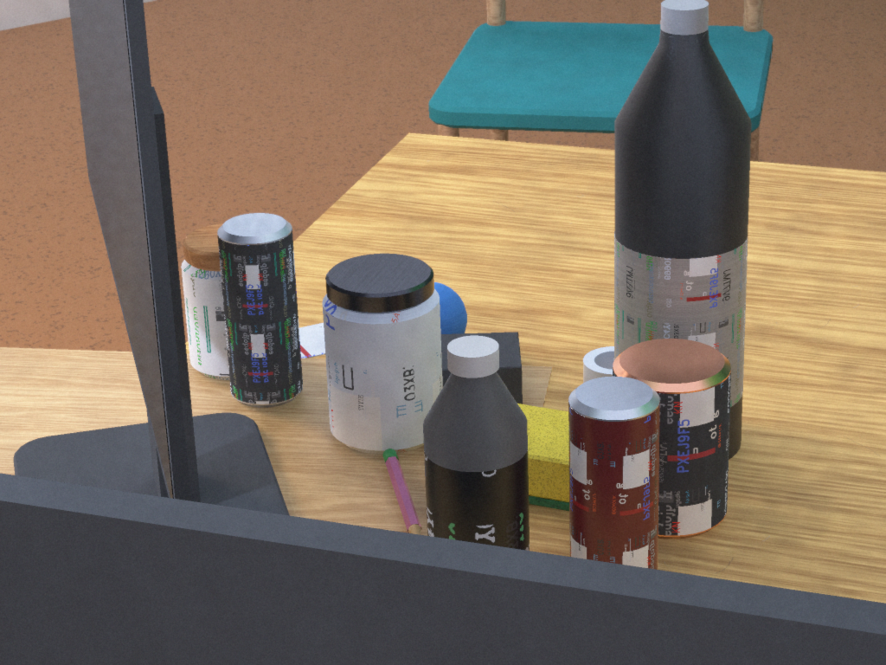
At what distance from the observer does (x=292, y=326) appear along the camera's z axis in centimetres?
145.9

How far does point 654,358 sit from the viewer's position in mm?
1280

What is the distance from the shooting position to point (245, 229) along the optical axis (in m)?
1.433

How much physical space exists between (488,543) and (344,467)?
21.9 centimetres

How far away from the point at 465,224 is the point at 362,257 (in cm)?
39.6

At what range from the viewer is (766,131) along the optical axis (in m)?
3.945

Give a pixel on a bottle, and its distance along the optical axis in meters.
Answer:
(683,201), 1.292 meters

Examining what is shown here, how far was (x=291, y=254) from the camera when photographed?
1441 millimetres

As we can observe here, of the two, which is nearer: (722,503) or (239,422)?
(722,503)

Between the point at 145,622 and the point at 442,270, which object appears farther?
the point at 442,270

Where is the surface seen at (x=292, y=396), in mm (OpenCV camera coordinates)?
(-109, 46, 1478)

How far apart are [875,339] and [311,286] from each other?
0.460 meters

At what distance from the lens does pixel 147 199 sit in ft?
3.157

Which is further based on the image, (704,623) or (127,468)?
(127,468)

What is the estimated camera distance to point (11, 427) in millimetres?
1461

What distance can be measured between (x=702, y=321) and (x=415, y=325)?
0.191 m

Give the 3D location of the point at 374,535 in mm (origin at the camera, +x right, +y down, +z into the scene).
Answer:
(-26, 76, 761)

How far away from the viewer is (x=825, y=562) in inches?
49.61
